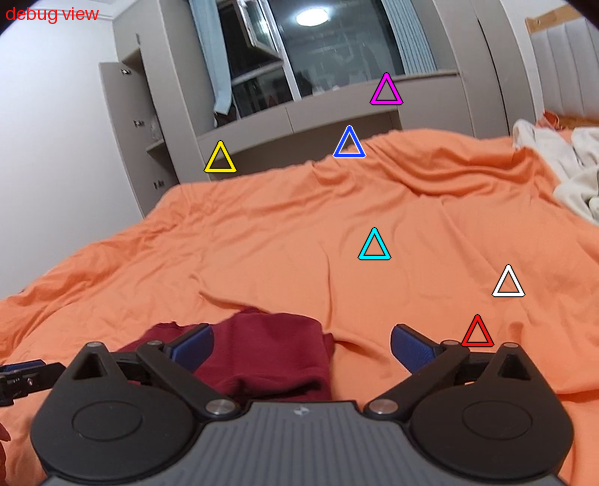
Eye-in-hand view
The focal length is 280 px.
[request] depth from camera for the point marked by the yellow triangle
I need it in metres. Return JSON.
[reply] {"result_m": 1.81}
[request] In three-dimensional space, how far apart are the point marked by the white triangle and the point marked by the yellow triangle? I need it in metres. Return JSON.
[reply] {"result_m": 1.91}
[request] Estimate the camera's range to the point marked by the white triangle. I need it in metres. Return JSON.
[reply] {"result_m": 0.27}
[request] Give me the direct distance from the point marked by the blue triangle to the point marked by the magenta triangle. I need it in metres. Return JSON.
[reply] {"result_m": 0.46}
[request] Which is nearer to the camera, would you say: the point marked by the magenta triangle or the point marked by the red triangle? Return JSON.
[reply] {"result": "point marked by the red triangle"}
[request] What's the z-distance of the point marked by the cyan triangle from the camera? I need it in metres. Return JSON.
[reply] {"result_m": 0.49}
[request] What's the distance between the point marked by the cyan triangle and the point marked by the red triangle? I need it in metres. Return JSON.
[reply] {"result_m": 0.27}
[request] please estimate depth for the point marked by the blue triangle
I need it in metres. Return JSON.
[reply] {"result_m": 1.74}
